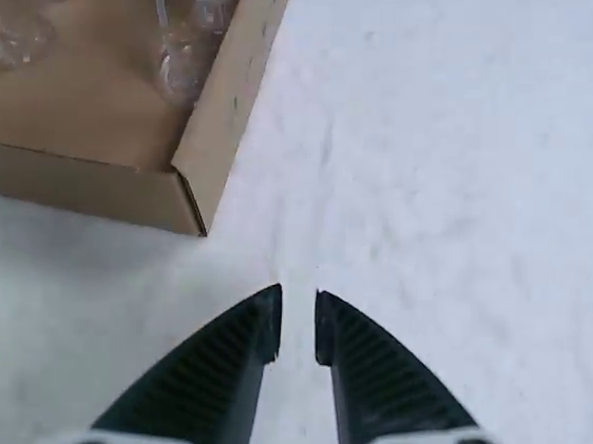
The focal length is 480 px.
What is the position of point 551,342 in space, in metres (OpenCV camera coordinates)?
(0.098, 0.046, 0.183)

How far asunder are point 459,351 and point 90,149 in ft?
0.585

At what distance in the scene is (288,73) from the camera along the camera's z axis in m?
0.241

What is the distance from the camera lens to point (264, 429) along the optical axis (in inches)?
6.67

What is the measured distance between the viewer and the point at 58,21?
251 mm

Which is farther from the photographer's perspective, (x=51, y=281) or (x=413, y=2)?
(x=413, y=2)

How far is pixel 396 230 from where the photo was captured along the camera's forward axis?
203 mm

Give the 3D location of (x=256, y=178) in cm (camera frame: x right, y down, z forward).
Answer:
(-1.8, -1.9, 21.5)

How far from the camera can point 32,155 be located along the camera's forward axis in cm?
16.9

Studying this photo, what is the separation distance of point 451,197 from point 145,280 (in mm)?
133

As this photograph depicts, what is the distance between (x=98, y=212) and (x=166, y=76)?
77mm

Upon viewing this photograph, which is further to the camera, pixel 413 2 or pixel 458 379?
pixel 413 2

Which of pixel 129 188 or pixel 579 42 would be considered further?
pixel 579 42

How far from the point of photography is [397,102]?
9.10 inches

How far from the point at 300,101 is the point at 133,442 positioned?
0.183 metres

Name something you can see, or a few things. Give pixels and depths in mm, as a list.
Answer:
- box [81, 182]: 180 mm

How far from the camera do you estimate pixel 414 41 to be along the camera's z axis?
0.816 feet

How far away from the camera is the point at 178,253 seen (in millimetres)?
199
